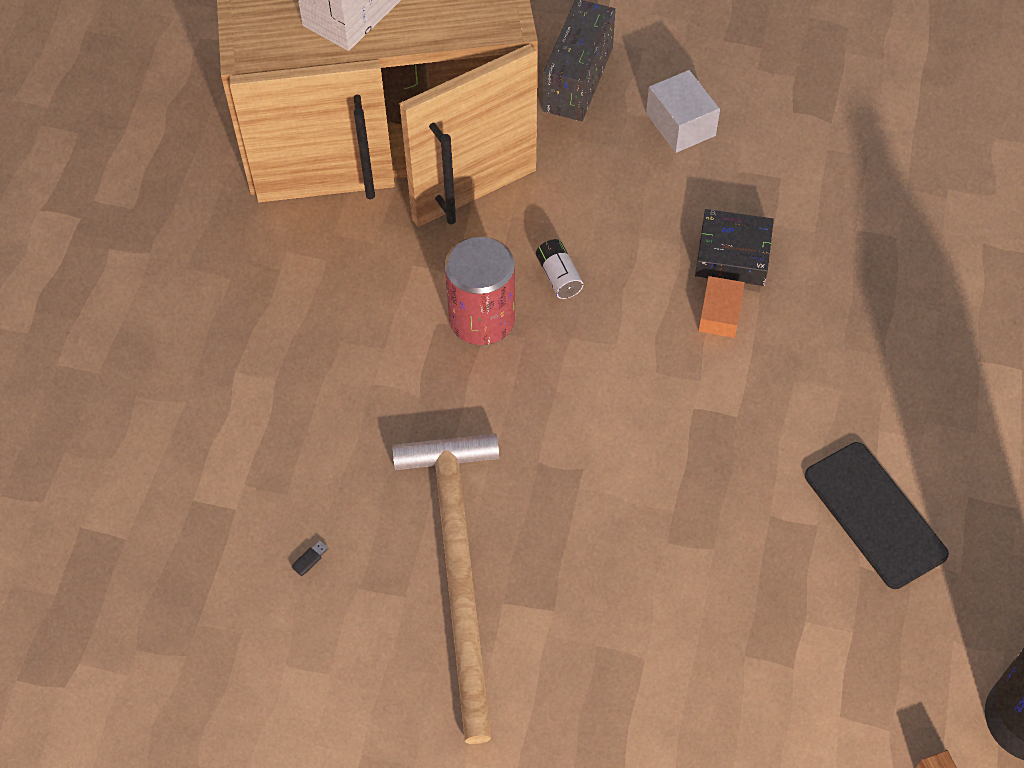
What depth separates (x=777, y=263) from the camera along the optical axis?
173.8 cm

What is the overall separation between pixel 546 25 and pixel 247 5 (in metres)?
0.425

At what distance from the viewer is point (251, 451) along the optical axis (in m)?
1.619

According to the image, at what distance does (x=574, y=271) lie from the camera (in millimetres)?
1699

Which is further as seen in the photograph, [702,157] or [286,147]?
[702,157]

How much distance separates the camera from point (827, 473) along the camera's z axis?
159.1 cm

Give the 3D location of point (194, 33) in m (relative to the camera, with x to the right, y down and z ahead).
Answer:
(-0.402, -0.444, 1.927)

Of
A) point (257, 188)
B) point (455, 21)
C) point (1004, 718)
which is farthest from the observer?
point (257, 188)

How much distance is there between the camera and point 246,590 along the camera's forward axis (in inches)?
60.53

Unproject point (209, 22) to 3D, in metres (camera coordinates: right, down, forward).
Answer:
(-0.385, -0.460, 1.936)

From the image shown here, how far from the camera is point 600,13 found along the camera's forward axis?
6.046ft

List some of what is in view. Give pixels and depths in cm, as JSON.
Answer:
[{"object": "can", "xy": [480, 290], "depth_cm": 159.2}, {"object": "block", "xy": [721, 307], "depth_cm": 167.8}]

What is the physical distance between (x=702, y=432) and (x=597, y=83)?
0.498 metres

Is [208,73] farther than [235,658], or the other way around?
[208,73]

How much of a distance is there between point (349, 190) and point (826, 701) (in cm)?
79.5

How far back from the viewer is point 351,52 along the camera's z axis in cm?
163.3

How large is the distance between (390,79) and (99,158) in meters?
0.370

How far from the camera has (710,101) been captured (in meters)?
1.797
